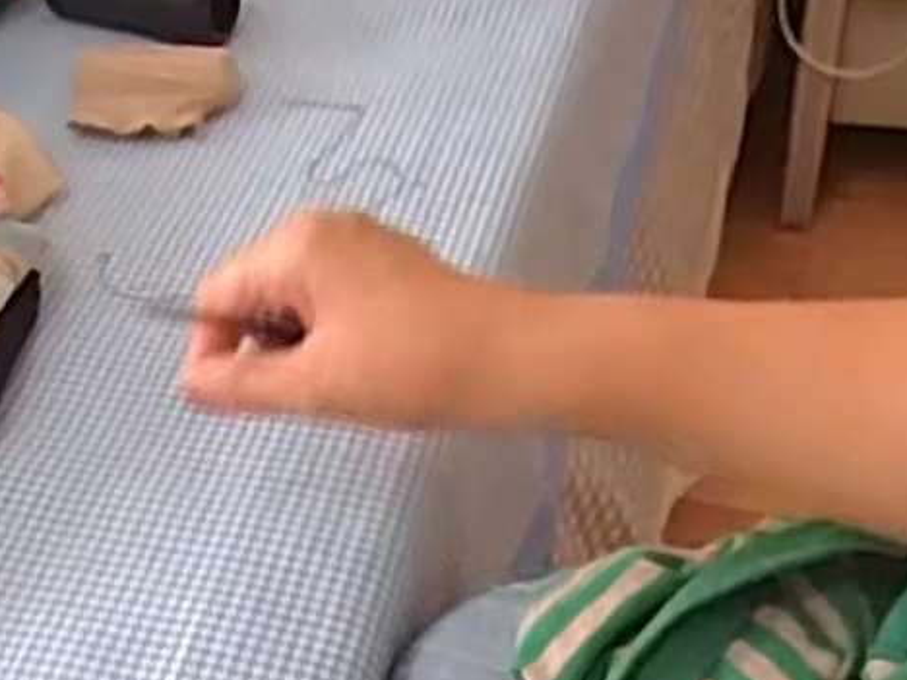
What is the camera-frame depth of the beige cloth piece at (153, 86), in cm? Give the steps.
Edges: (71, 92), (241, 92)
Physical span across the line of sight ≈ 8.3 cm
Apparent span = 241 − 71 = 170 px
Focal length ≈ 1440 px
Distance from the camera = focal length × physical span / apparent span = 1440 × 8.3 / 170 = 70.3 cm
